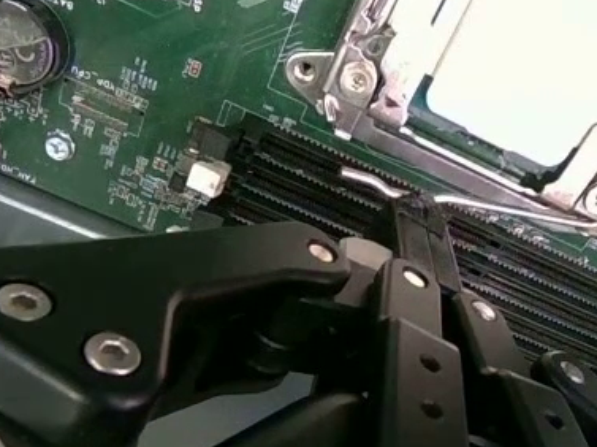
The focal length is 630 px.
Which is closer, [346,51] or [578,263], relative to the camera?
[346,51]

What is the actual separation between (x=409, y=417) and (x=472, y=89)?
0.092 metres

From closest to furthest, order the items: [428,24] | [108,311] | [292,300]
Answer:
[108,311] → [292,300] → [428,24]

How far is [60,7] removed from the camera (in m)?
0.160

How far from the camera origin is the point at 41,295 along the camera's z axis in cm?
7.9

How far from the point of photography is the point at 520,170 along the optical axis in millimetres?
159

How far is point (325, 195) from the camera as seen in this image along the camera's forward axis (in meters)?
0.169

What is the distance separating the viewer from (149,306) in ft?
0.275

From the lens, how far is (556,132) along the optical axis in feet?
0.486

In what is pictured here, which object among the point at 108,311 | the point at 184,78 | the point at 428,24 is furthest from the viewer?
the point at 184,78

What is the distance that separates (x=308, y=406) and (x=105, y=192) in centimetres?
11.7

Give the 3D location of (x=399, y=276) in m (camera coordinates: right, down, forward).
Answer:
(0.019, 0.010, 0.115)

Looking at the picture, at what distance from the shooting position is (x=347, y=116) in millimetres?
156

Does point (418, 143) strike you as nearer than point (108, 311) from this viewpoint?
No

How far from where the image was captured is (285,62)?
157mm

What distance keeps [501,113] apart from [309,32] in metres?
0.050

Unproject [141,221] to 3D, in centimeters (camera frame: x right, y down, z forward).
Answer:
(-4.5, 0.0, 18.5)

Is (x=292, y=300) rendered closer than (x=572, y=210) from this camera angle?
Yes

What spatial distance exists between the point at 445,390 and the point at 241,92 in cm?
10.2

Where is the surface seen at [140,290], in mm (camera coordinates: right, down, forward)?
(-21, 9, 86)

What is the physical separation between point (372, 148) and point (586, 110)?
53 mm

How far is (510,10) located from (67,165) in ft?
0.399

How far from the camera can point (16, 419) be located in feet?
0.235
